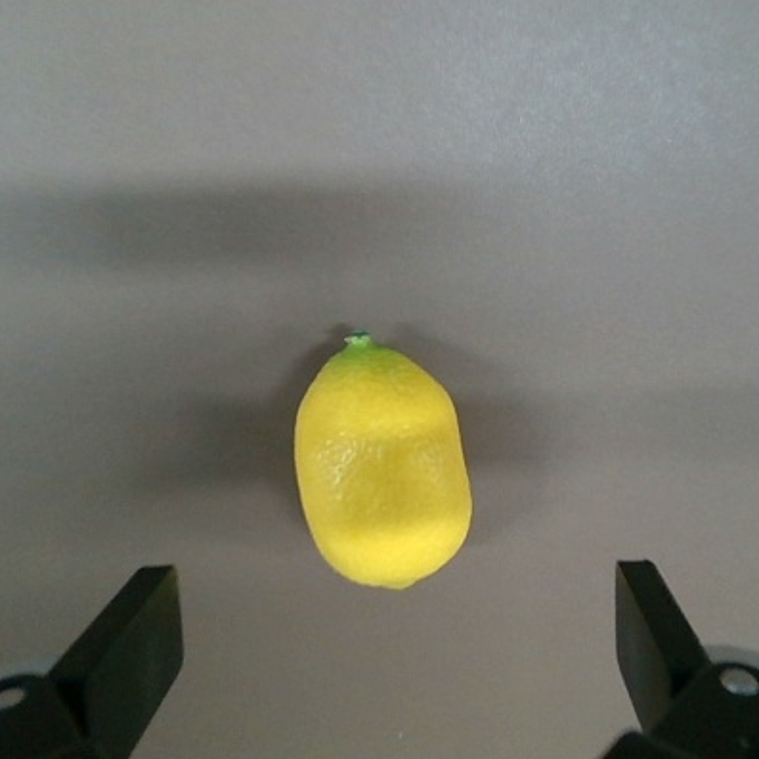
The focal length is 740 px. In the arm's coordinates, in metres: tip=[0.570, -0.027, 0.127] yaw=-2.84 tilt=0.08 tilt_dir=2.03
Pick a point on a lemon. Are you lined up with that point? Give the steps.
Lemon: at (381, 477)
Where the gripper would land: (409, 431)
Offset right in the image ≈ -0.009 m
Offset up in the image ≈ -0.013 m
Image right, in the arm's axes = (cos(yaw), sin(yaw)) = (cos(-2.84), sin(-2.84)) = (-0.955, -0.297)
Image up, in the arm's axes = (-sin(yaw), cos(yaw)) = (0.297, -0.955)
Move = offset right × image right + offset up × image up = -0.009 × (-0.955, -0.297) + (-0.013) × (0.297, -0.955) = (0.005, 0.015) m
Target = tip + move = (0.570, -0.027) + (0.005, 0.015) = (0.575, -0.012) m
Length of the move = √(0.005² + 0.015²) = 0.016 m
Lined up (within 0.02 m)? 0.016 < 0.02, so yes
